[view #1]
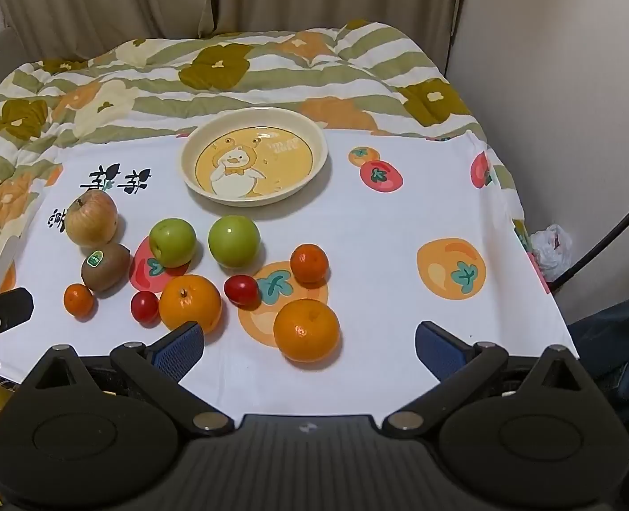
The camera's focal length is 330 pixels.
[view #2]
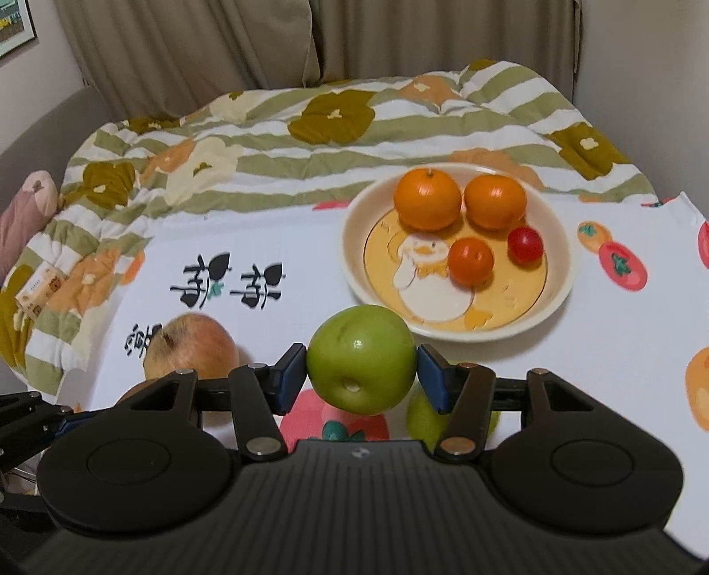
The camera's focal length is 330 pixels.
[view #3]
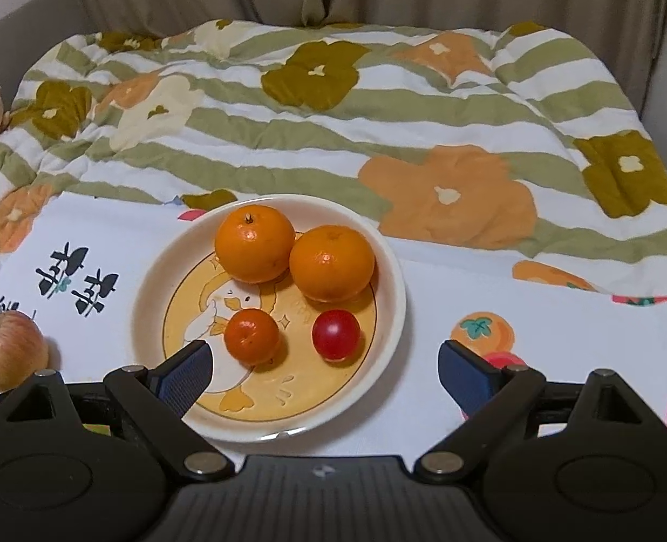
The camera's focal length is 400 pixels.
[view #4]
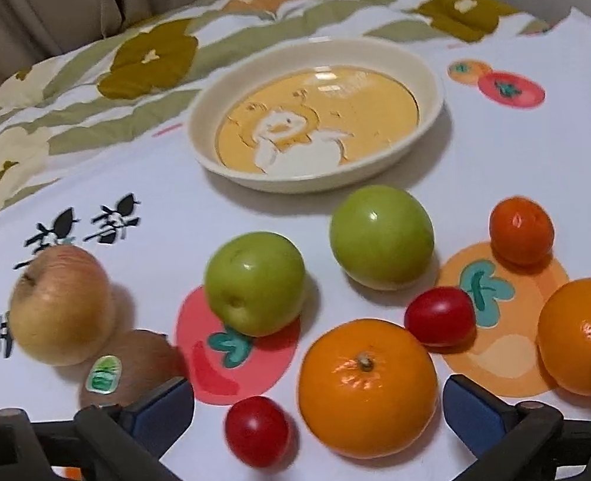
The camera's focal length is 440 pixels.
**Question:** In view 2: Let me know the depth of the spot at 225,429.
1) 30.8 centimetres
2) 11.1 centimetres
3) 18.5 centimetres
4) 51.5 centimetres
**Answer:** 3

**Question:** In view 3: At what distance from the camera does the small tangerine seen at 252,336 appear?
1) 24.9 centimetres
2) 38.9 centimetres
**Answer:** 1

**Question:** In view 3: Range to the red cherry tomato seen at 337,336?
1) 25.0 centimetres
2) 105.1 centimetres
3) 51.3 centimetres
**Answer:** 1

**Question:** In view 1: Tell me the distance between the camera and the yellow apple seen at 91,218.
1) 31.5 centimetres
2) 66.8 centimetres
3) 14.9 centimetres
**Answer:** 1

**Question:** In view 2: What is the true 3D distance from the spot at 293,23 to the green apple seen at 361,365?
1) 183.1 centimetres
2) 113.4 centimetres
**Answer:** 2

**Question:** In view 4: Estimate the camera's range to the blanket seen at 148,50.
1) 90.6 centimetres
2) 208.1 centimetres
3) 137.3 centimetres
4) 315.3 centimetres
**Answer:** 1

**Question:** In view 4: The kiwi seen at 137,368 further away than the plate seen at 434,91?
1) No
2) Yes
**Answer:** 1

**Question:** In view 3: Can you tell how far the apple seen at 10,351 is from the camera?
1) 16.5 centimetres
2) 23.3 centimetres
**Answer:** 2

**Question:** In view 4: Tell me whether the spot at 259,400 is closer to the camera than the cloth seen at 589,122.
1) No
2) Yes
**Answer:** 2

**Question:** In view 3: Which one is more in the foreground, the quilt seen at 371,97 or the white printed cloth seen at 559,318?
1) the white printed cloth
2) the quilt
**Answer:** 1

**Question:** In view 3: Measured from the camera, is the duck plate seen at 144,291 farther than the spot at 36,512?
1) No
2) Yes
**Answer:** 2

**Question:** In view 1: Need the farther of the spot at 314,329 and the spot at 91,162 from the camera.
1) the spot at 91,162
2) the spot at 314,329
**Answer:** 1

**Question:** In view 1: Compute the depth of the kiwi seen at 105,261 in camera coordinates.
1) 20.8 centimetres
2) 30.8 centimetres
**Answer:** 2

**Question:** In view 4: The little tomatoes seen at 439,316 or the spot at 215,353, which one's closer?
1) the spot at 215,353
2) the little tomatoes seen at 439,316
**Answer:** 2

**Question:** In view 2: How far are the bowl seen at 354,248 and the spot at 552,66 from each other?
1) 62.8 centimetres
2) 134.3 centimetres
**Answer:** 2

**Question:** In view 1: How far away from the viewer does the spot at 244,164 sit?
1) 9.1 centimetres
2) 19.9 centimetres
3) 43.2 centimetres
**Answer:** 3

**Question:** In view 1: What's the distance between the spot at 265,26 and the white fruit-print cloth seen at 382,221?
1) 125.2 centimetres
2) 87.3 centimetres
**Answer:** 1

